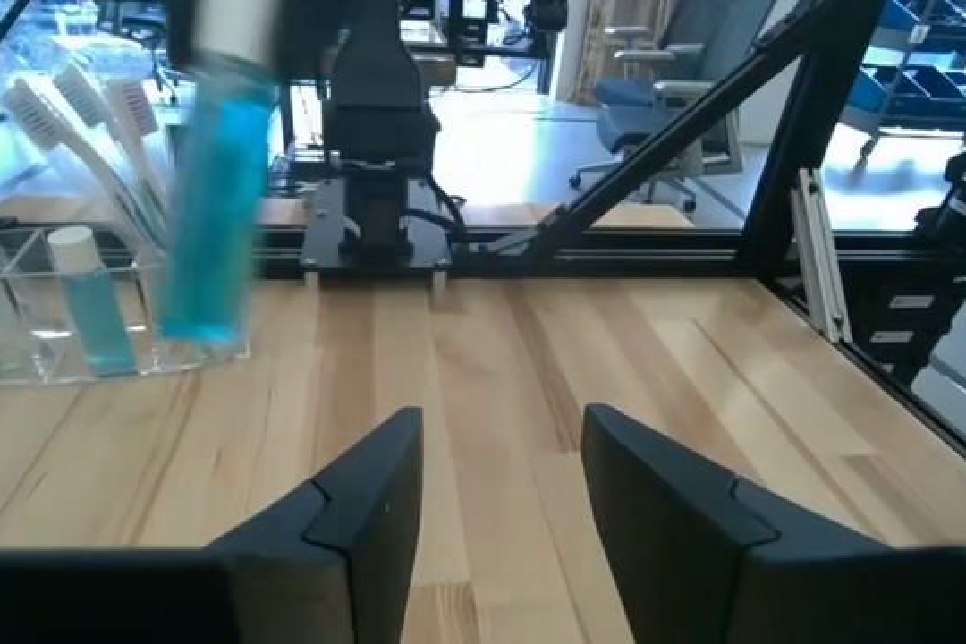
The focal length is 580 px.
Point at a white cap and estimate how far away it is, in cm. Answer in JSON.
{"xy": [72, 240], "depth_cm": 32.8}
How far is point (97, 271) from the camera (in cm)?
33.7
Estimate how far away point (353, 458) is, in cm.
8.0
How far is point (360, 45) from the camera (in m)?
0.414
